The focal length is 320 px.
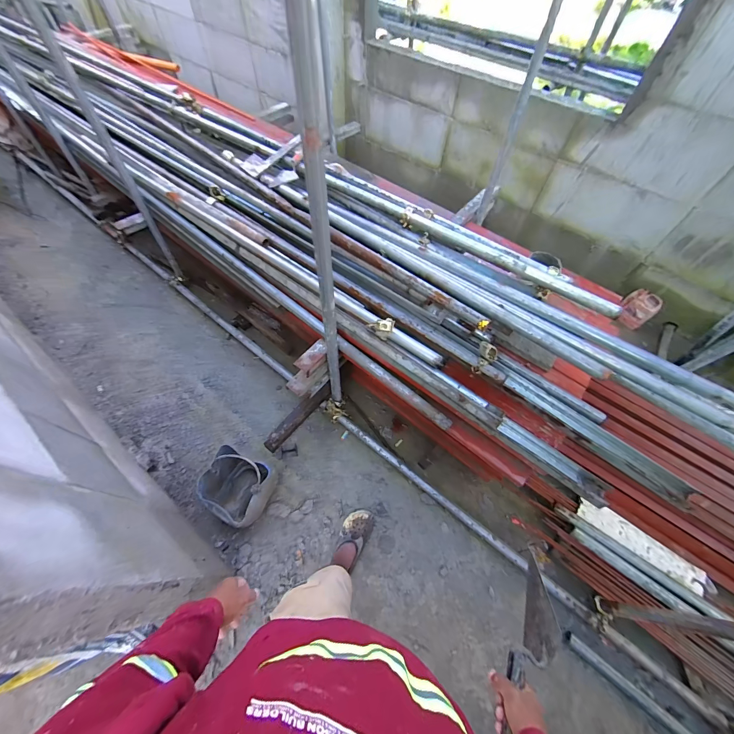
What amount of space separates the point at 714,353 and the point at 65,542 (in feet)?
8.928

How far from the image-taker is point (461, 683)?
118.6cm

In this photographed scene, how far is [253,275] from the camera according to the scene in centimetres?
144.4

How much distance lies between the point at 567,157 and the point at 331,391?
194.1cm

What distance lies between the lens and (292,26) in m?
0.513

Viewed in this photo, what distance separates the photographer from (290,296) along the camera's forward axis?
1.393 metres

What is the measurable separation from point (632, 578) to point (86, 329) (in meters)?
3.013

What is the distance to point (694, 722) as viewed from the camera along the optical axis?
1.109 metres

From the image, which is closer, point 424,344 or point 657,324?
point 424,344

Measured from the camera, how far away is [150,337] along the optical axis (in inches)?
74.21

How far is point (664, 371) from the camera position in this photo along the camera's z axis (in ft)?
3.161

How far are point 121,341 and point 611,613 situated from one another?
2.704m

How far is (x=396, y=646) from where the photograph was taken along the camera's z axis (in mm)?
388

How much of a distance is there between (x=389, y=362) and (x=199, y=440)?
1082mm

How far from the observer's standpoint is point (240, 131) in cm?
173.7

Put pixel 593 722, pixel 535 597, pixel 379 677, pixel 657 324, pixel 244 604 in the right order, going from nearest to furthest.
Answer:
1. pixel 379 677
2. pixel 244 604
3. pixel 535 597
4. pixel 593 722
5. pixel 657 324

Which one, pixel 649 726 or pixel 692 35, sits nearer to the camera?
pixel 649 726

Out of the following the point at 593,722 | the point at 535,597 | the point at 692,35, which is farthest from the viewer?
the point at 692,35

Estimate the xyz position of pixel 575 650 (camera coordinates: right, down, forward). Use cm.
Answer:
(79.7, 108.7, 121.3)

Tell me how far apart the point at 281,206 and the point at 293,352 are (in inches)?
32.02

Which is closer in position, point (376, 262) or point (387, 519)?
point (376, 262)

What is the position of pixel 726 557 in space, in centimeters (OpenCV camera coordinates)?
(151.1, 80.1, 133.1)

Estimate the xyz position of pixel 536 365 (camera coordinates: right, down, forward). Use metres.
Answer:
(0.704, -0.004, 1.315)
